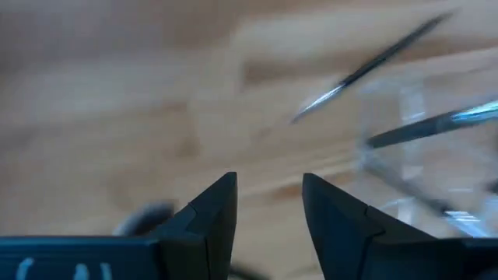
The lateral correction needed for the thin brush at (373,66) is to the right.
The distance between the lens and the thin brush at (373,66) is 0.198 m.
